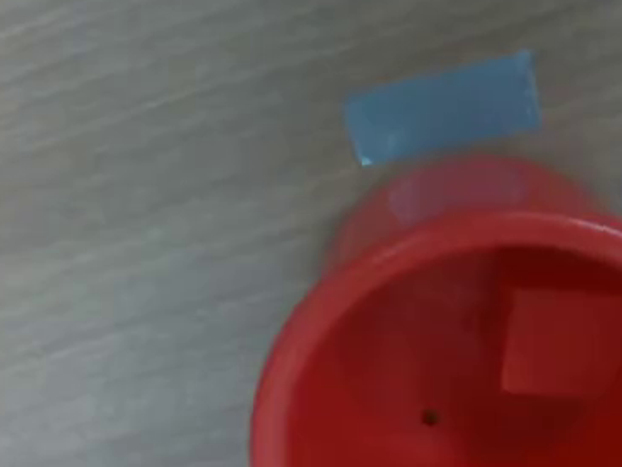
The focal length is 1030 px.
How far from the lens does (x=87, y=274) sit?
26.1 cm

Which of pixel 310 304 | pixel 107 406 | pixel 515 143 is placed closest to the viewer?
pixel 310 304

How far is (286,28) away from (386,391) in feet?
0.30

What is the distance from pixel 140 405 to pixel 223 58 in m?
0.09

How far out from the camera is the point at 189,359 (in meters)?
0.27

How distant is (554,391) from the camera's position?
0.750 feet

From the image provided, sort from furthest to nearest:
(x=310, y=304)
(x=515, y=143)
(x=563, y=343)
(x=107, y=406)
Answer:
(x=107, y=406)
(x=515, y=143)
(x=563, y=343)
(x=310, y=304)

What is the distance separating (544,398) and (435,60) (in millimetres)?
87

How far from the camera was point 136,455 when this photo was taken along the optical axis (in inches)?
10.92

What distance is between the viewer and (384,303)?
0.830 ft

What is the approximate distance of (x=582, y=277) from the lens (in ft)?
0.73

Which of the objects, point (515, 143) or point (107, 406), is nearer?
point (515, 143)

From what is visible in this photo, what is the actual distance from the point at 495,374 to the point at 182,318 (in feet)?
0.26

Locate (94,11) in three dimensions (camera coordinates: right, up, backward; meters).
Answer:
(-0.050, 0.051, -0.240)

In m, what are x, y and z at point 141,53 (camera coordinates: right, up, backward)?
(-0.039, 0.042, -0.243)

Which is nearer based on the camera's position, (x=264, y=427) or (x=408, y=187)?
(x=264, y=427)

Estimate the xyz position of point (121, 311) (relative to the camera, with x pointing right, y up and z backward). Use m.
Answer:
(-0.048, -0.020, -0.264)

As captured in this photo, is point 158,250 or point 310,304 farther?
point 158,250

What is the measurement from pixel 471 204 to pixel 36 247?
0.12 m

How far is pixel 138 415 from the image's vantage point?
27.3 cm

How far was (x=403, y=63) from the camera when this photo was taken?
24.0 cm

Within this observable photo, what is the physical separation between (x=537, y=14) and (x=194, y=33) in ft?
0.26

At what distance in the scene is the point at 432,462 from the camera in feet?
0.85
